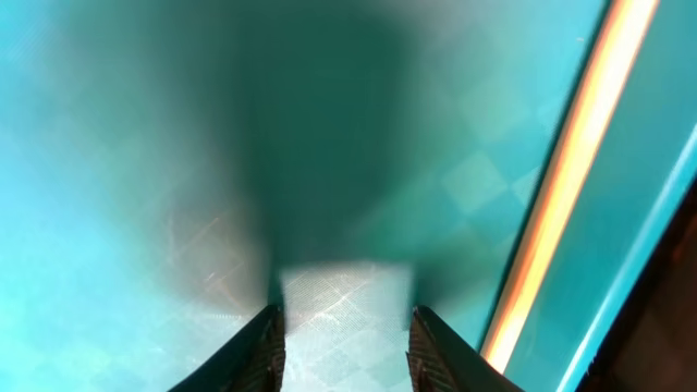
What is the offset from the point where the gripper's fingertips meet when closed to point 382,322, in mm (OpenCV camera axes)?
(10, 0, 2)

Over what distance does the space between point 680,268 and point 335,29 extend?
0.303 ft

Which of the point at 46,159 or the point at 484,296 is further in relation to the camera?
the point at 484,296

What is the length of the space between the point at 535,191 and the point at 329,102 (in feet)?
0.175

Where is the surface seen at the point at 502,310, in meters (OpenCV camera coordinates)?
(0.043, 0.032, 0.097)

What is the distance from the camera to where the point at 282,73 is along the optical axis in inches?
2.81

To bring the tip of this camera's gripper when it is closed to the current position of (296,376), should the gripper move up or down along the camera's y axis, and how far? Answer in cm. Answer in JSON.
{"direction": "down", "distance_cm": 1.9}

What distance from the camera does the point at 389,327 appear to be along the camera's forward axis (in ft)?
0.322

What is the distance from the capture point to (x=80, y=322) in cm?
9.4

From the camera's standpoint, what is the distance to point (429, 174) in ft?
0.268

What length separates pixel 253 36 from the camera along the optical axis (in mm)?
68

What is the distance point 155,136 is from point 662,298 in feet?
0.398

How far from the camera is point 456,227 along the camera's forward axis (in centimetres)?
8.7

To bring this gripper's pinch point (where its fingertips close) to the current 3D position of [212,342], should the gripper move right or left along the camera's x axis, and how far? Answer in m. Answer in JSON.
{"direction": "left", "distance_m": 0.037}

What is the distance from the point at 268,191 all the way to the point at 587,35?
0.074 meters

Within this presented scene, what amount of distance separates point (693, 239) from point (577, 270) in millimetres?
23

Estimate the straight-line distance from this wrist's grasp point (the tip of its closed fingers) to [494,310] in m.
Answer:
0.043

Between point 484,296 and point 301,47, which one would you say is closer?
point 301,47

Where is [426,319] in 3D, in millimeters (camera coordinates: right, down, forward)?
(19, 29, 82)

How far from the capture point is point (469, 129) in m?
0.078

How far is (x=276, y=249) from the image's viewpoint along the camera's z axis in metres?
0.088

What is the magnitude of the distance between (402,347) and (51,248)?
0.311 ft

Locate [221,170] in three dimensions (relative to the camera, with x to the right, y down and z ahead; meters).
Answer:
(-0.028, -0.005, 0.079)

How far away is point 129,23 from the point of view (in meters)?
0.066
